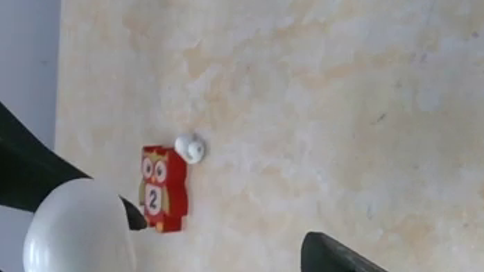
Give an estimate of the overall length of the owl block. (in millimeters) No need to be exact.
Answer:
72
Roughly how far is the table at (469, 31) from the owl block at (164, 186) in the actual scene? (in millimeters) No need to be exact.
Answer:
272
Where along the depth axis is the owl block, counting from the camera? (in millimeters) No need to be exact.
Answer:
495
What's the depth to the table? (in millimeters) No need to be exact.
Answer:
275
